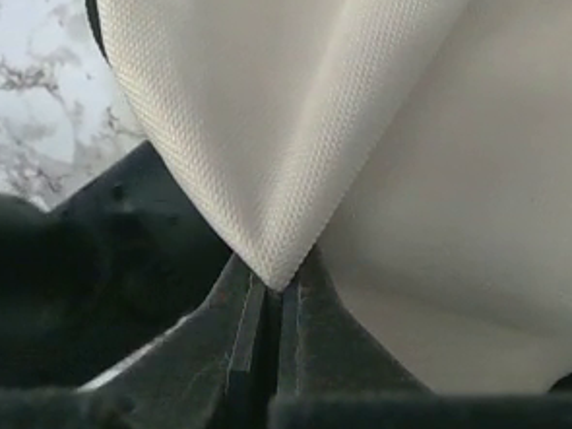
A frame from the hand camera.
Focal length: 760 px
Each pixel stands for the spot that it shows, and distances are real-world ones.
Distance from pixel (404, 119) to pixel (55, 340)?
About 4.5 in
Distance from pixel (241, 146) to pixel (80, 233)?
About 4.6 in
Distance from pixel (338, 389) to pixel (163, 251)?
About 6.1 in
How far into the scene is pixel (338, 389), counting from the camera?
About 3.1 in
